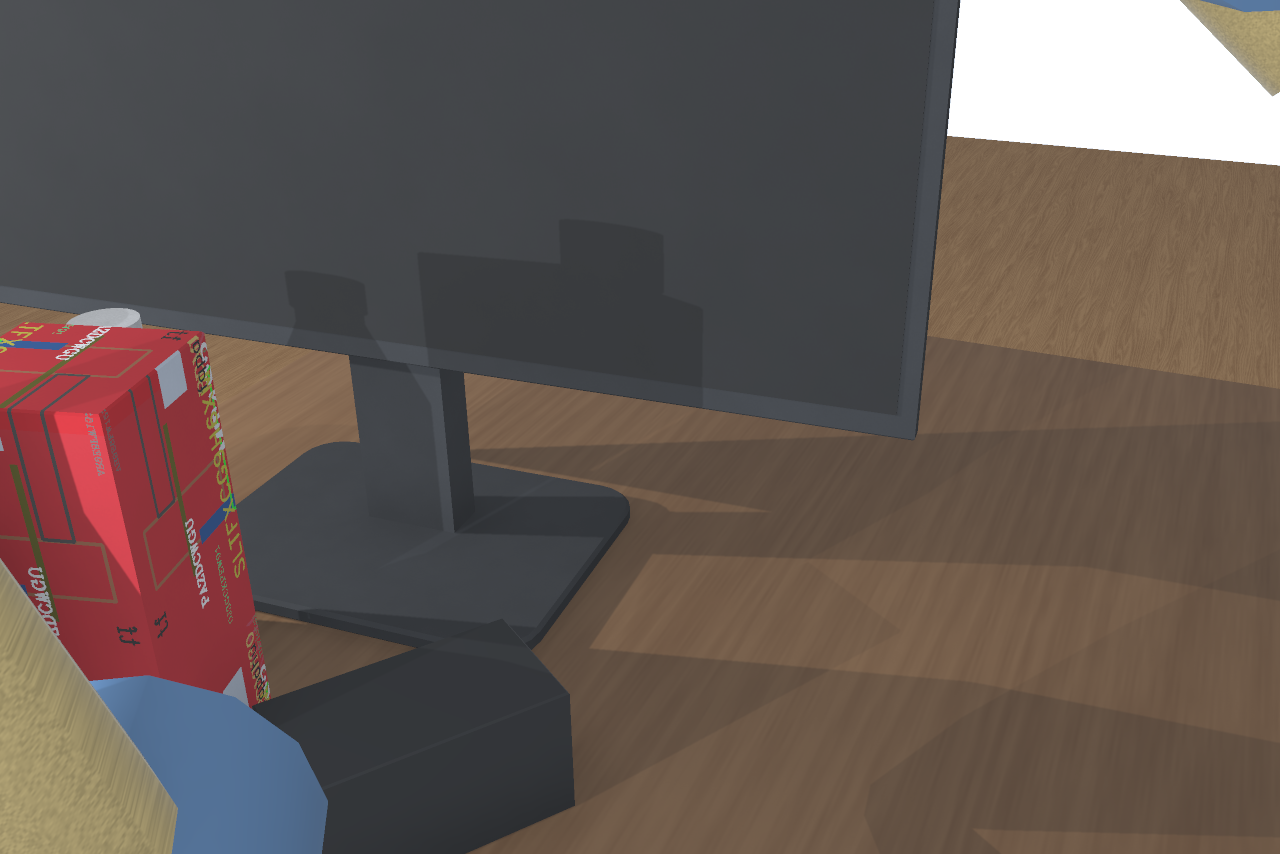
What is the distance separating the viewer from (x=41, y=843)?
0.231 metres

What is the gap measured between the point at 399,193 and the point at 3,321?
2875 mm

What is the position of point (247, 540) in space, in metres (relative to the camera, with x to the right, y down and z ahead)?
(-0.218, 0.063, 0.690)

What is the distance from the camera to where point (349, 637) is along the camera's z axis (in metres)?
0.625

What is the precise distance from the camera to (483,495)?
73.2cm

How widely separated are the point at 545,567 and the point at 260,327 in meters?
0.200

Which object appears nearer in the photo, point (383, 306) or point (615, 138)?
point (615, 138)

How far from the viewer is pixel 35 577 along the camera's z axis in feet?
1.401

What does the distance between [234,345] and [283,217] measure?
2.417m

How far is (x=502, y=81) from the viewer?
55.6cm

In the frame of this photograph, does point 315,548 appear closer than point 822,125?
No

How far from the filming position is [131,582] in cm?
42.1

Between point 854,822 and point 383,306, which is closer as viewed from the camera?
point 854,822

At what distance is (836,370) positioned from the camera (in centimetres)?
55.8

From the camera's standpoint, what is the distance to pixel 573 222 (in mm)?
573

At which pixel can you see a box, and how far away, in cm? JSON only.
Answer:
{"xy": [435, 745], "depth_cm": 46.5}

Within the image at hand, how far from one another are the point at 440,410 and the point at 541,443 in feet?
0.518

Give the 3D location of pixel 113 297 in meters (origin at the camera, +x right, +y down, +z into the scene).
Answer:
(-0.295, -0.072, 0.696)
